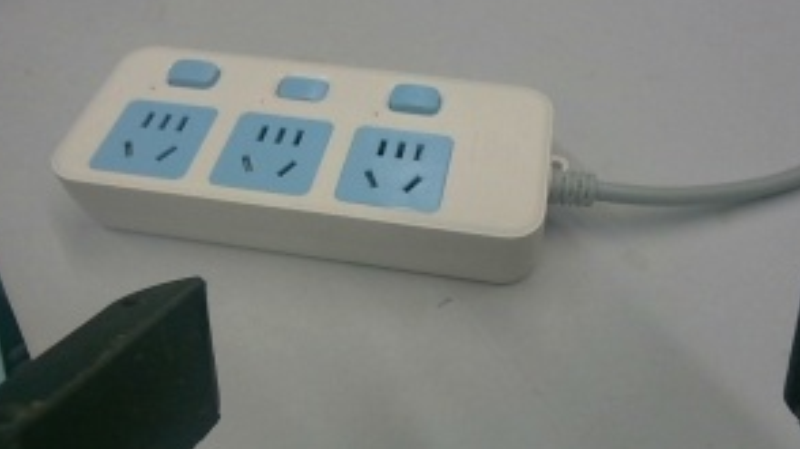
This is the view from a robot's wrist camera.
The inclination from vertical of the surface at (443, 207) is 89°.
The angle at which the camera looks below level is 53°.
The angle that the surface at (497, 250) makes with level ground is 88°.
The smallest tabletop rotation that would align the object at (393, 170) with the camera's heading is 74°.
